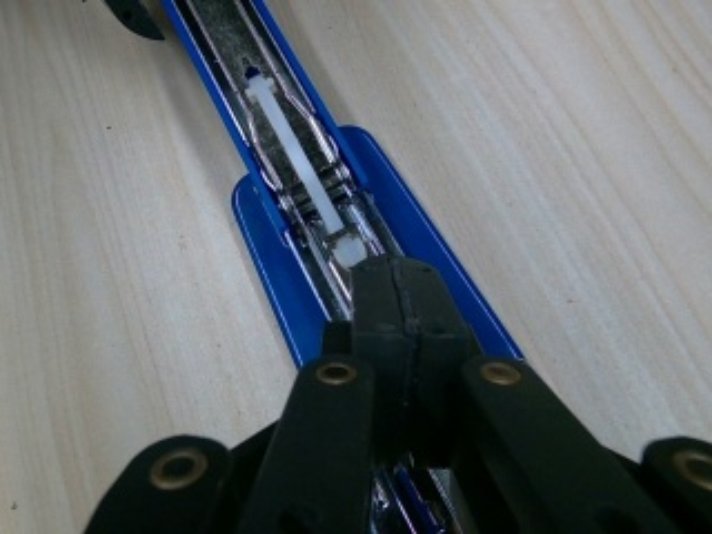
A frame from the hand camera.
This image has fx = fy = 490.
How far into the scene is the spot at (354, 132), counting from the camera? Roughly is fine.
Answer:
Approx. 15 centimetres.
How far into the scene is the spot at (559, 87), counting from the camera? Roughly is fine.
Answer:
Approx. 16 centimetres.
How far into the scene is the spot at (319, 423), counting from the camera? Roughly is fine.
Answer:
Approx. 6 centimetres.
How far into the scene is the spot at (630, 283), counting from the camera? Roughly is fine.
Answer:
Approx. 14 centimetres.
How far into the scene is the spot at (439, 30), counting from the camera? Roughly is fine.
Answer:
Approx. 17 centimetres.
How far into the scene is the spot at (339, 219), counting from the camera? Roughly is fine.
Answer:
Approx. 12 centimetres.
